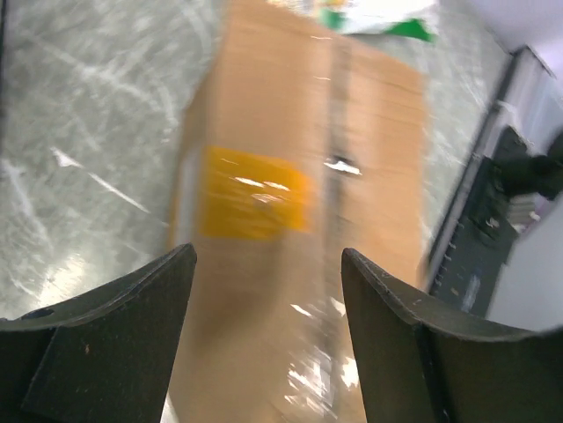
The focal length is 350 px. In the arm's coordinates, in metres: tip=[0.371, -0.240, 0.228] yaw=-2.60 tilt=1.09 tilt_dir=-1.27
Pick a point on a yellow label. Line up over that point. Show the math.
Yellow label: at (255, 194)
Spot straight below the gripper: (240, 256)
Gap right in the image ≈ 0.006 m
Gap up in the image ≈ 0.034 m
Image right, in the arm's axes = (cos(yaw), sin(yaw)) = (cos(-2.60), sin(-2.60)) = (-0.857, -0.516)
Image up, in the arm's axes = (-sin(yaw), cos(yaw)) = (0.516, -0.857)
Move = gap right * image right + gap up * image up = 0.006 * (-0.857, -0.516) + 0.034 * (0.516, -0.857) = (0.012, -0.032) m
New position = tip + move = (0.371, -0.240) + (0.012, -0.032) = (0.383, -0.272) m
Distance to move = sqrt(0.012^2 + (-0.032)^2) = 0.034 m
Lined up before moving (within 0.02 m)? 0.034 >= 0.02, so no
